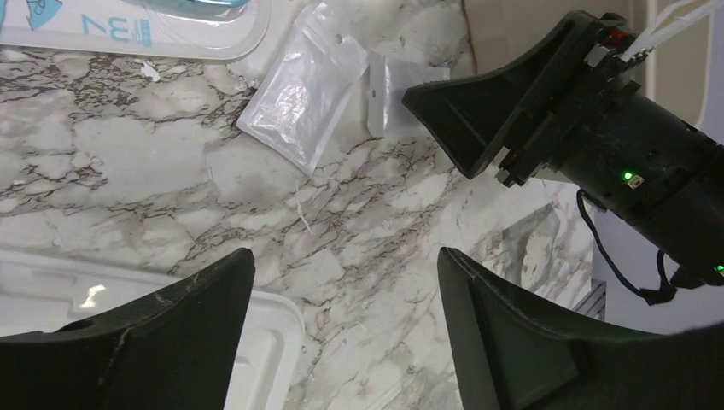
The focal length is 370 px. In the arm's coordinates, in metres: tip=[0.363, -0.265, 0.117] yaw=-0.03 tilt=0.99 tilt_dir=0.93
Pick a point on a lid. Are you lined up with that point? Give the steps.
Lid: at (56, 290)
Spot straight below the gripper: (242, 226)
Error right in the picture ~ -0.090 m
Error up in the picture ~ -0.018 m
Picture right, in the arm's axes = (cos(yaw), sin(yaw)) = (cos(-0.03), sin(-0.03)) = (1.000, -0.030)
Picture up, in the arm's axes = (-sin(yaw), cos(yaw)) = (0.030, 1.000)
Move = error right * picture right + error up * picture up = -0.090 * (1.000, -0.030) + (-0.018) * (0.030, 1.000) = (-0.091, -0.015) m
Goal = tip + move = (0.363, -0.265) + (-0.091, -0.015) = (0.272, -0.280) m
Length of the move = sqrt((-0.091)**2 + (-0.015)**2) = 0.092 m
Lined up (within 0.02 m)? 0.092 >= 0.02, so no
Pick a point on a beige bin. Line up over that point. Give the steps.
Beige bin: at (511, 23)
Spot straight below the gripper: (242, 226)
Error right in the picture ~ 0.210 m
Error up in the picture ~ 0.151 m
Picture right, in the arm's axes = (cos(yaw), sin(yaw)) = (cos(-0.03), sin(-0.03)) = (1.000, -0.030)
Picture up, in the arm's axes = (-sin(yaw), cos(yaw)) = (0.030, 1.000)
Move = error right * picture right + error up * picture up = 0.210 * (1.000, -0.030) + 0.151 * (0.030, 1.000) = (0.215, 0.145) m
Goal = tip + move = (0.363, -0.265) + (0.215, 0.145) = (0.578, -0.120) m
Length of the move = sqrt(0.215**2 + 0.145**2) = 0.259 m
Already lined up (within 0.02 m)? 0.259 >= 0.02, so no
